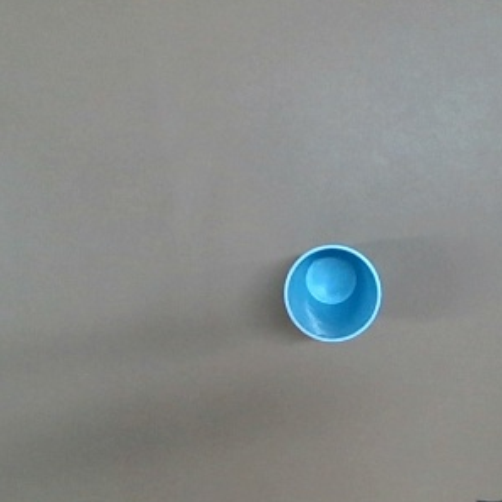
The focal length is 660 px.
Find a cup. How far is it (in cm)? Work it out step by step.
Location: (330, 286)
Edge pixels: (284, 294), (381, 294)
Size in the image = 381 - 284 = 97 px
True size: about 8.8 cm
Depth = focal length * true size / size in the image = 660 * 8.8 / 97 = 59.9 cm
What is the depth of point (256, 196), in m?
0.622
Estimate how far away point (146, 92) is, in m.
0.611
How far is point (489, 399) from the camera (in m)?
0.641
